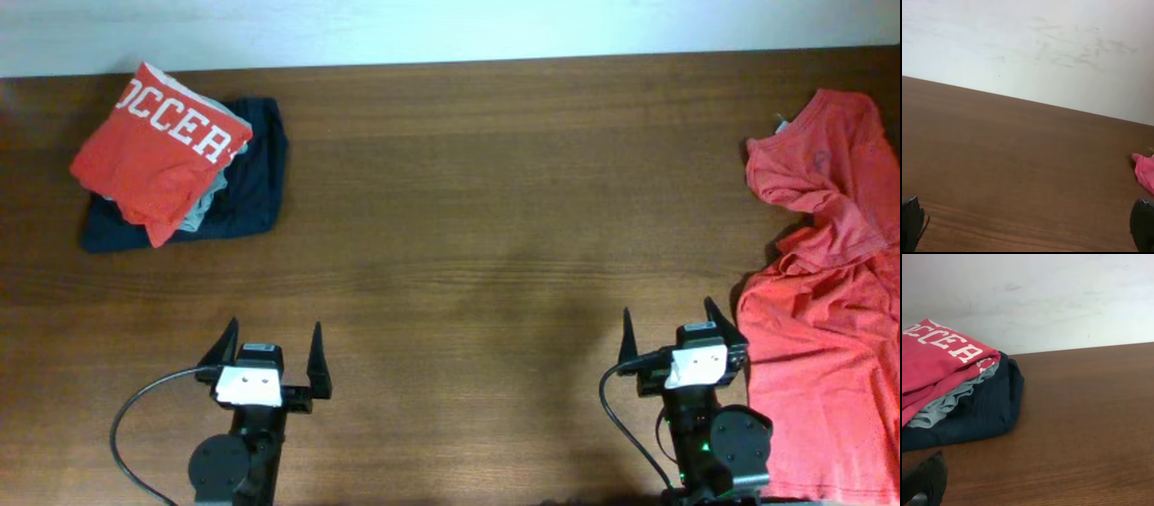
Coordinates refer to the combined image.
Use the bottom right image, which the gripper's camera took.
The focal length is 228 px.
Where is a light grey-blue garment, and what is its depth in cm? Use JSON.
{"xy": [938, 405], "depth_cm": 32.6}
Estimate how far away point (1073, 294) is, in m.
0.562
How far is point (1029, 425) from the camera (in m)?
0.371
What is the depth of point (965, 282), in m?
0.527
